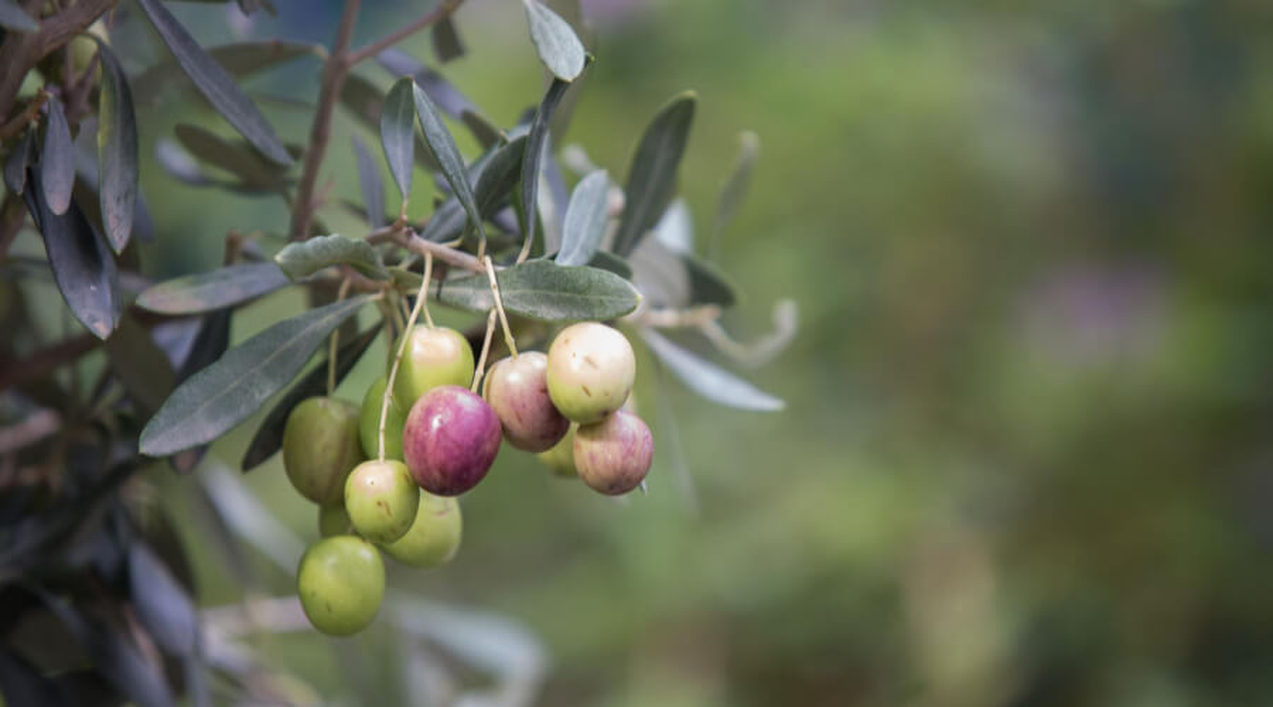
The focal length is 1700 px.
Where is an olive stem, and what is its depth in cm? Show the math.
Pixel: (399, 359)
Opposite edges: (376, 457), (429, 259)
Size in pixels = sqrt((429 - 376)**2 + (457 - 259)**2) = 205 px
Real size ~ 3.9 cm
Distance = focal length * real size / size in pixels = 1700 * 3.9 / 205 = 32.3 cm
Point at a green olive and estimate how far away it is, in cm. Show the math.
Pixel: (341, 584)
Opposite edges: (337, 635), (344, 535)
Size in pixels = sqrt((344 - 337)**2 + (635 - 535)**2) = 100 px
Real size ~ 2.0 cm
Distance = focal length * real size / size in pixels = 1700 * 2.0 / 100 = 34.0 cm
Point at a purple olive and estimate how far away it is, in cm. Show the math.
Pixel: (450, 440)
Opposite edges: (440, 495), (458, 386)
Size in pixels = sqrt((458 - 440)**2 + (495 - 386)**2) = 110 px
Real size ~ 2.0 cm
Distance = focal length * real size / size in pixels = 1700 * 2.0 / 110 = 30.9 cm
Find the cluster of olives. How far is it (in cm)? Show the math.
Pixel: (450, 453)
Opposite edges: (297, 571), (634, 357)
Size in pixels = sqrt((634 - 297)**2 + (571 - 357)**2) = 399 px
Real size ~ 7.6 cm
Distance = focal length * real size / size in pixels = 1700 * 7.6 / 399 = 32.4 cm
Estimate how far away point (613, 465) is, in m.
0.32
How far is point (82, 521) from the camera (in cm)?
43.4
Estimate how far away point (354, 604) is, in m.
0.34
